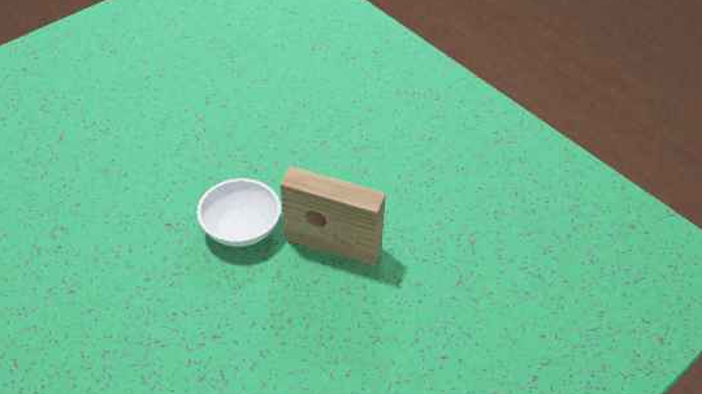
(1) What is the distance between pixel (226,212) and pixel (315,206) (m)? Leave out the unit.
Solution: 0.123
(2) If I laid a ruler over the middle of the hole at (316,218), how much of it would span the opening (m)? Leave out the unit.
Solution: 0.023
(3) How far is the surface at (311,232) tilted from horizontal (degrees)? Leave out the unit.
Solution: 89
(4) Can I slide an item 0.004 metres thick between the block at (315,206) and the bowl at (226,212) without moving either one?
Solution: Yes
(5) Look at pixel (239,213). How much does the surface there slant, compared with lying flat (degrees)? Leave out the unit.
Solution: 2
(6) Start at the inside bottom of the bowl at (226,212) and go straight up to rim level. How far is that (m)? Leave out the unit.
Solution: 0.025
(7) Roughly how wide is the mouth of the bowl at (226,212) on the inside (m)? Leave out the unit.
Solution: 0.078
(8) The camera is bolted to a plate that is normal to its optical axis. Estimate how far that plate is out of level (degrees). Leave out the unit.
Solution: 42
